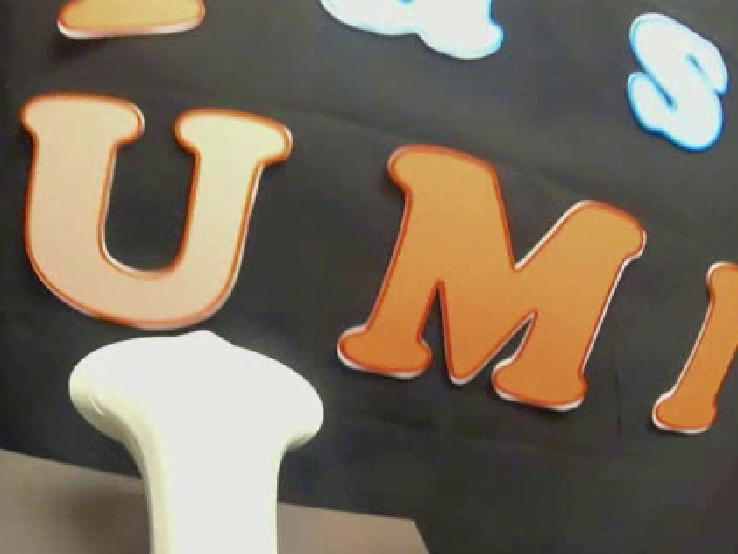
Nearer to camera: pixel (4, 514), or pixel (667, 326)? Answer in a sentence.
The nearer one is pixel (4, 514).
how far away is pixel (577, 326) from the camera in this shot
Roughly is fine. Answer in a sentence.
Pixel (577, 326) sits about 693 mm away.
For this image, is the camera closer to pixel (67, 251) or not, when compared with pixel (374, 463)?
yes
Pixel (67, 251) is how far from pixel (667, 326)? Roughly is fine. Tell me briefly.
Best guess: 769 mm.
